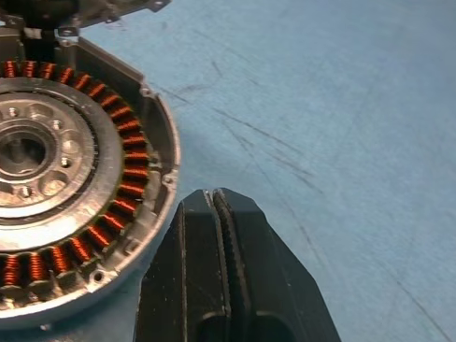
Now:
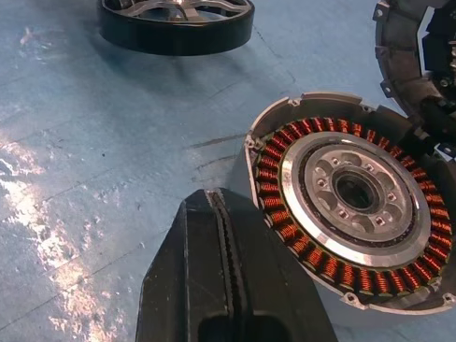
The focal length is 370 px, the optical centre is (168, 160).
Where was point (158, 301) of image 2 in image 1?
on the gripper
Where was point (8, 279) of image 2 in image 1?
out of view
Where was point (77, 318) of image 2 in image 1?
out of view
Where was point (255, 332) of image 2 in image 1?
on the gripper
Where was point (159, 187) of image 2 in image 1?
out of view
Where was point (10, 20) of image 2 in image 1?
out of view
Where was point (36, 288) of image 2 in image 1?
out of view
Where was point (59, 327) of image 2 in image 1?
out of view
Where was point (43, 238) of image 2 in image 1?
out of view
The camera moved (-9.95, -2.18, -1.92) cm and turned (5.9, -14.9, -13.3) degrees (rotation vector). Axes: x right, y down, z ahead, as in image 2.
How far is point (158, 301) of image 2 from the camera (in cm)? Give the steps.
Match in image 1: it moves with the camera, so can't triangulate
Estimated depth ≈ 6.3 cm
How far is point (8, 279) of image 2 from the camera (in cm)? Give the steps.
Match in image 1: out of view, so can't triangulate
Estimated depth ≈ 12.9 cm
